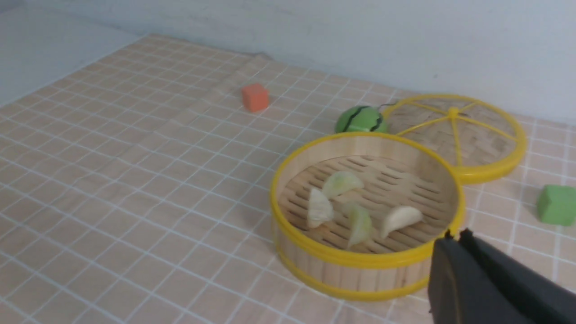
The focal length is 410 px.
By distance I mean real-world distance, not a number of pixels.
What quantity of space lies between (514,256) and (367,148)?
22.6 cm

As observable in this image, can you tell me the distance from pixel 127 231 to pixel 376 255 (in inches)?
12.61

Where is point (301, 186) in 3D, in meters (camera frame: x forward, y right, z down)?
(0.531, 0.007, 0.021)

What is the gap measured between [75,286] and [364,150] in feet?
1.31

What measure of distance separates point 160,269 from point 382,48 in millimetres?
557

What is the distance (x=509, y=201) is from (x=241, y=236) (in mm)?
357

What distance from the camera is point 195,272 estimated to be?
1.530 feet

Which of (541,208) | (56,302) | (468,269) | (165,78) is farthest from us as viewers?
(165,78)

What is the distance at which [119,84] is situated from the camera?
874 mm

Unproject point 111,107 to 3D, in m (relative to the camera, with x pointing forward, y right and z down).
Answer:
(0.793, -0.358, -0.121)

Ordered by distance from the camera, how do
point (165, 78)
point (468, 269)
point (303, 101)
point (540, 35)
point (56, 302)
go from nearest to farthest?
point (468, 269)
point (56, 302)
point (540, 35)
point (303, 101)
point (165, 78)

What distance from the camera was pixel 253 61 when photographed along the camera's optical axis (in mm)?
911

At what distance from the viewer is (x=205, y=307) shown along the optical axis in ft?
1.41

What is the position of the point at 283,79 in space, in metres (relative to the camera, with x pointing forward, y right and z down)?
(0.842, -0.027, -0.186)

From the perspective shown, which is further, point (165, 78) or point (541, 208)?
point (165, 78)

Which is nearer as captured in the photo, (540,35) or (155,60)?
(540,35)

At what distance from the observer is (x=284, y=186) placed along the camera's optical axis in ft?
1.71

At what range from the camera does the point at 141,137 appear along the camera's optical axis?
2.314 ft

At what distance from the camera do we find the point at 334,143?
1.862ft

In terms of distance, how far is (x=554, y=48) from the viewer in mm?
622

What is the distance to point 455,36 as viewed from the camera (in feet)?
2.27

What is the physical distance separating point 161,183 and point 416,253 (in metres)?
0.37

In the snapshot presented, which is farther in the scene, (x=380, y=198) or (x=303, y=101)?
(x=303, y=101)
